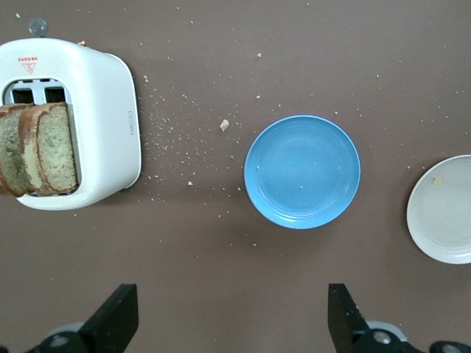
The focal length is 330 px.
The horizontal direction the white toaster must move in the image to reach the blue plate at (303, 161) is right.
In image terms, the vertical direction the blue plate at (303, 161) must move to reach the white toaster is up.
